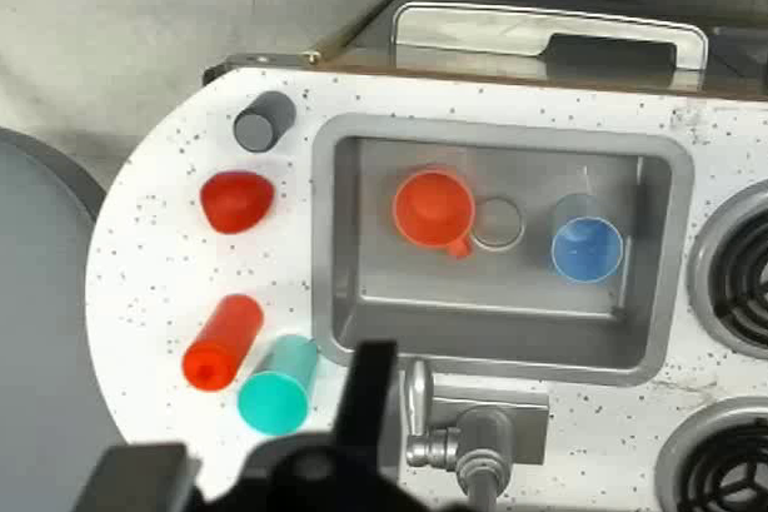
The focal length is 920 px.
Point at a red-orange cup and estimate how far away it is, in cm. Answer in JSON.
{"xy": [434, 209], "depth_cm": 66.1}
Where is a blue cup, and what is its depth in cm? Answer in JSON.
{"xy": [588, 248], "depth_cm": 63.5}
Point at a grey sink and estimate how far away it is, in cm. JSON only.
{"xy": [504, 329], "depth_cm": 70.0}
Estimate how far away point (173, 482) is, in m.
0.107
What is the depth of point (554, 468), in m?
0.688
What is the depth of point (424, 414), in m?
0.631
